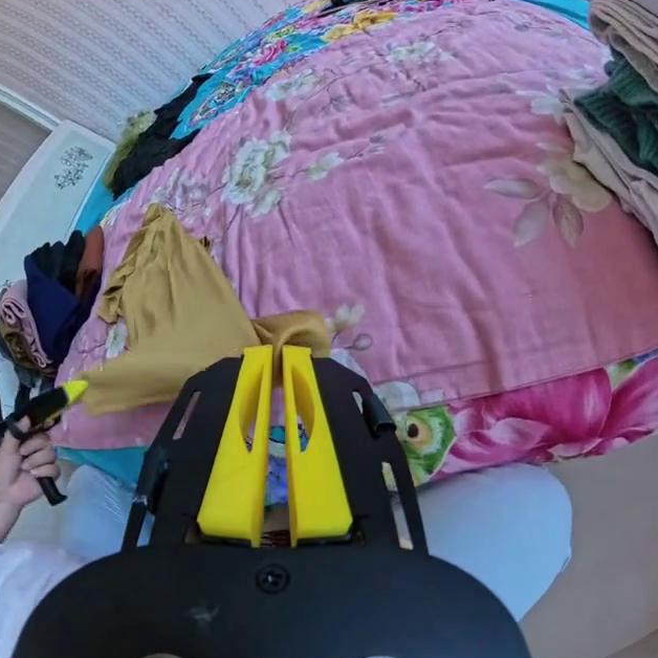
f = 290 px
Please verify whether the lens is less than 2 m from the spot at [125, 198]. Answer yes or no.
yes
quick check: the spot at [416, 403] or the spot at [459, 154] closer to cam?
the spot at [416, 403]
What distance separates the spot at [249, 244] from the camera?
0.376 m
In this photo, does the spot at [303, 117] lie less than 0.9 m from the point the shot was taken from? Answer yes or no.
yes
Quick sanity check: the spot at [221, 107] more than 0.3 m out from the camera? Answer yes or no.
yes
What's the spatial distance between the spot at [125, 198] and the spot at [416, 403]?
1.129 m
